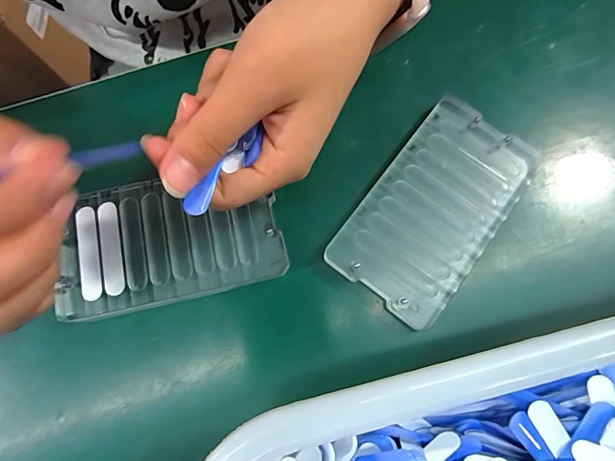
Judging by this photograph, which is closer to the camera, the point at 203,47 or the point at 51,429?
the point at 51,429

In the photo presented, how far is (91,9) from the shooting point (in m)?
0.217

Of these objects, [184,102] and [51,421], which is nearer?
[184,102]

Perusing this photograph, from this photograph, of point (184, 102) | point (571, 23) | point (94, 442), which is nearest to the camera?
point (184, 102)

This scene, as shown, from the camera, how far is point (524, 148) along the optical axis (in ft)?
0.710

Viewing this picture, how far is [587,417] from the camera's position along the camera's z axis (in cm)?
16.6

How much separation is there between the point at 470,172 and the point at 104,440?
0.244 metres

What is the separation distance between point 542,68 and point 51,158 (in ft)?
0.894

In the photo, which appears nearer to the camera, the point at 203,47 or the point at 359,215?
the point at 359,215

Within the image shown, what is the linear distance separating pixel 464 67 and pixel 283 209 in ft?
0.492

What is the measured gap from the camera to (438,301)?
199 millimetres

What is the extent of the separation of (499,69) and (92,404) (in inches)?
12.15

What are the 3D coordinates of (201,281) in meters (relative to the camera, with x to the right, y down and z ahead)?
(-0.056, 0.027, 0.201)

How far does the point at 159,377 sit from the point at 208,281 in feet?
0.187

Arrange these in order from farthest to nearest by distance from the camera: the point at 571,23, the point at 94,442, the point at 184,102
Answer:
the point at 571,23 → the point at 94,442 → the point at 184,102

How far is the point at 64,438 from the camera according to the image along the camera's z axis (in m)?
0.193

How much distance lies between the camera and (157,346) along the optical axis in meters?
0.204

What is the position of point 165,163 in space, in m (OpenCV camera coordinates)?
(-0.054, -0.025, 0.143)

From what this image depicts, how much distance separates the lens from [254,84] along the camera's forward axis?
0.143m

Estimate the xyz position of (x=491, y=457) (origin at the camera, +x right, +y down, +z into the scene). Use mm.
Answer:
(80, 99, 165)

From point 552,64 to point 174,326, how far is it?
28.1 cm

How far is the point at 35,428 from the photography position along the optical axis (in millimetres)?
195

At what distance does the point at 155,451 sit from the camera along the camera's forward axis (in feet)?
0.631
